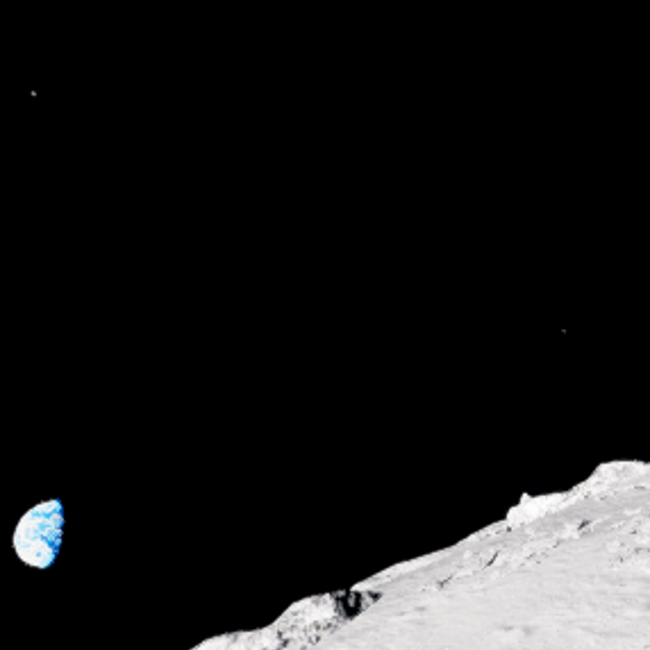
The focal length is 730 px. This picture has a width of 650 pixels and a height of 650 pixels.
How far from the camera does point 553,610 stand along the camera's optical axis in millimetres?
26517

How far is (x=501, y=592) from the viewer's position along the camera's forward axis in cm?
3112

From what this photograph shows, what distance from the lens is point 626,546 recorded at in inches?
1175

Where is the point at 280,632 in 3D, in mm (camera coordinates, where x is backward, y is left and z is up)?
(-35796, 2270, -16108)

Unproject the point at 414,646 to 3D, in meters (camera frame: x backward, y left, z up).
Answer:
(-28.73, -3.81, -13.81)

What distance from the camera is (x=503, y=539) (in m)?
42.2

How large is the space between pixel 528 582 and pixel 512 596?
135 centimetres

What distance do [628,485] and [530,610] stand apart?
784 inches

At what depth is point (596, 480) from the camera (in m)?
47.9

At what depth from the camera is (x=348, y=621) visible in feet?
121

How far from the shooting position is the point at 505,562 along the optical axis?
35.1 meters

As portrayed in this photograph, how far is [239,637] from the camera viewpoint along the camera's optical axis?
34764 mm

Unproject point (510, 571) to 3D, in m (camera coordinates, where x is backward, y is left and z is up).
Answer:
(-33.31, -9.12, -12.26)

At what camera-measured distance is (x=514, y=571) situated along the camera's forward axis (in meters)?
33.2
